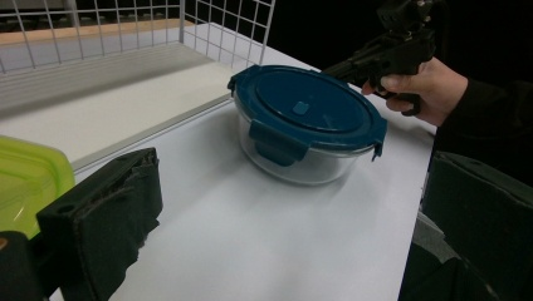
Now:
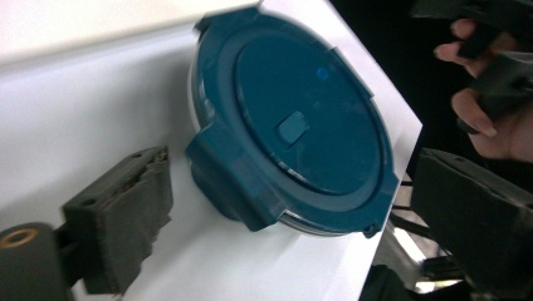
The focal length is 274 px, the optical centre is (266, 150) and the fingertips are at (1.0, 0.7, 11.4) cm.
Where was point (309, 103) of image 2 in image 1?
[305, 96]
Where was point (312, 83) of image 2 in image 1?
[303, 87]
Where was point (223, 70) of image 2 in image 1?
[252, 96]
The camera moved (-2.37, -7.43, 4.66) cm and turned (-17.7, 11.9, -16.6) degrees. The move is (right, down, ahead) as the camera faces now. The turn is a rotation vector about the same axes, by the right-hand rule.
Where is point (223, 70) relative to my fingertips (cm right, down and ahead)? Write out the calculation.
Same point in image 1: (252, 96)
Lens distortion: small
Corrected for the turn = (252, 96) rotated by (17.7, -11.9, 16.6) degrees = (221, -14)
Disparity in y = -14 - 70 = -84 px
Pixels from centre = -14 - 150 = -164 px
Depth = (focal length · move down - pixels from centre · move ahead) / disparity = (274 · (-7.43) - (-164) · 4.66) / (-84) = (-2035.82 - (-764.24)) / (-84) = -1271.58 / (-84) = 15.1 cm
Right of the camera = (x - centre x) · depth / focal length = (223 - 266) · 15.1 / 274 = -2.4 cm
Down from the camera = (y - centre y) · depth / focal length = (70 - 150) · 15.1 / 274 = -4.4 cm
Offset = (right, down, depth) - fingertips = (-2.4, -4.4, 15.1) - (1.0, 0.7, 11.4) = (-3.4, -5.1, 3.7) cm
Between the fingers? no
